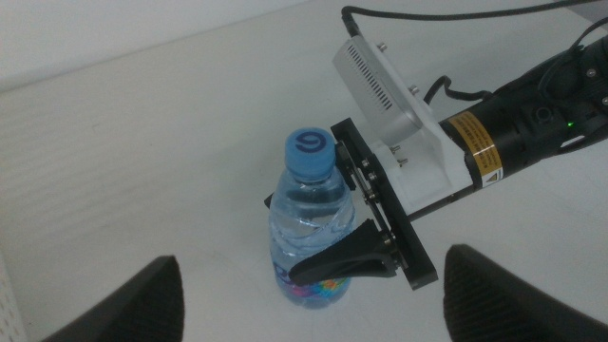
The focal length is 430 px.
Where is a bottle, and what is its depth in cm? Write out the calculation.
Position in the image: (311, 219)
Edge pixels: (269, 218), (354, 218)
Size in pixels = 354 - 269 = 85 px
True size ≈ 5.9 cm
Depth = focal length * true size / size in pixels = 430 * 5.9 / 85 = 29.8 cm
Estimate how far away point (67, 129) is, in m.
0.512
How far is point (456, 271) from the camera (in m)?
0.111
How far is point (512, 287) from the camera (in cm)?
9.1
